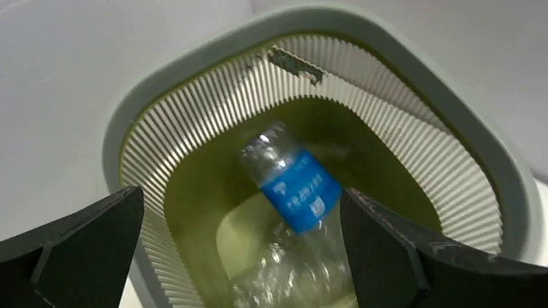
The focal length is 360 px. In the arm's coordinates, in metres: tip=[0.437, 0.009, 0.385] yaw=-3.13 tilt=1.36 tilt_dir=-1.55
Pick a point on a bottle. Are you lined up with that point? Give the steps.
Bottle: at (300, 276)
Going straight down, the gripper lands at: (259, 274)
Offset right in the picture ≈ 0.038 m
Offset up in the picture ≈ -0.002 m
Picture right, in the arm's axes = (cos(yaw), sin(yaw)) = (cos(-3.13), sin(-3.13)) = (-1.000, -0.012)
Picture up, in the arm's axes = (-sin(yaw), cos(yaw)) = (0.012, -1.000)
Move = offset right * picture right + offset up * picture up = 0.038 * (-1.000, -0.012) + (-0.002) * (0.012, -1.000) = (-0.038, 0.002) m
New position = tip + move = (0.437, 0.009) + (-0.038, 0.002) = (0.399, 0.011) m
Length of the move = sqrt((-0.038)^2 + 0.002^2) = 0.038 m
Lined up (within 0.02 m)? 0.038 >= 0.02, so no
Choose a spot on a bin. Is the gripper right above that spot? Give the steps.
Bin: at (395, 130)
Going straight down, the gripper lands at: (259, 274)
Offset right in the picture ≈ 0.125 m
Offset up in the picture ≈ 0.114 m
Picture right, in the arm's axes = (cos(yaw), sin(yaw)) = (cos(-3.13), sin(-3.13)) = (-1.000, -0.012)
Picture up, in the arm's axes = (-sin(yaw), cos(yaw)) = (0.012, -1.000)
Move = offset right * picture right + offset up * picture up = 0.125 * (-1.000, -0.012) + 0.114 * (0.012, -1.000) = (-0.124, -0.116) m
New position = tip + move = (0.437, 0.009) + (-0.124, -0.116) = (0.313, -0.107) m
Length of the move = sqrt((-0.124)^2 + (-0.116)^2) = 0.170 m
Lined up (within 0.02 m)? 0.170 >= 0.02, so no
